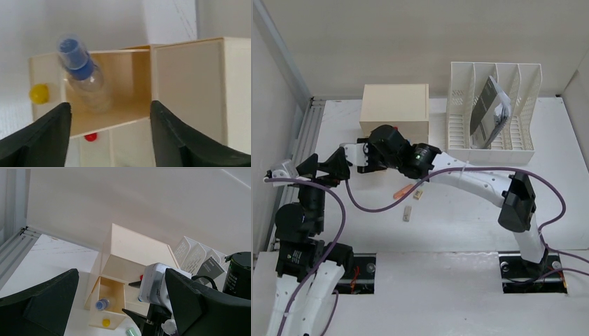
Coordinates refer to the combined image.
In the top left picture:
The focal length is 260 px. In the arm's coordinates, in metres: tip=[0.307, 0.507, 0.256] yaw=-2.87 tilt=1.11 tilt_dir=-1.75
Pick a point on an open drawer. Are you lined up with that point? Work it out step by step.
Open drawer: pixel (128, 78)
Going straight down, the gripper lands at: (35, 103)
Error right in the image ≈ 0.135 m
Error up in the image ≈ 0.027 m
Image right, in the arm's axes = (cos(yaw), sin(yaw)) = (cos(-2.87), sin(-2.87)) = (-0.963, -0.268)
Image up, in the arm's axes = (-sin(yaw), cos(yaw)) = (0.268, -0.963)
Move = error right × image right + error up × image up = 0.135 × (-0.963, -0.268) + 0.027 × (0.268, -0.963) = (-0.123, -0.062) m
Goal = tip + move = (0.307, 0.507) + (-0.123, -0.062) = (0.184, 0.445) m
Distance to move = √((-0.123)² + (-0.062)²) = 0.138 m
Lined up (within 0.02 m)? 0.138 ≥ 0.02, so no
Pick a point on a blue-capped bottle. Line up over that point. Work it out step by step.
Blue-capped bottle: pixel (80, 73)
Going straight down, the gripper lands at: (35, 103)
Error right in the image ≈ 0.017 m
Error up in the image ≈ 0.025 m
Image right, in the arm's axes = (cos(yaw), sin(yaw)) = (cos(-2.87), sin(-2.87)) = (-0.963, -0.268)
Image up, in the arm's axes = (-sin(yaw), cos(yaw)) = (0.268, -0.963)
Move = error right × image right + error up × image up = 0.017 × (-0.963, -0.268) + 0.025 × (0.268, -0.963) = (-0.010, -0.029) m
Goal = tip + move = (0.307, 0.507) + (-0.010, -0.029) = (0.297, 0.478) m
Distance to move = √((-0.010)² + (-0.029)²) = 0.031 m
Already lined up (within 0.02 m)? 0.031 ≥ 0.02, so no
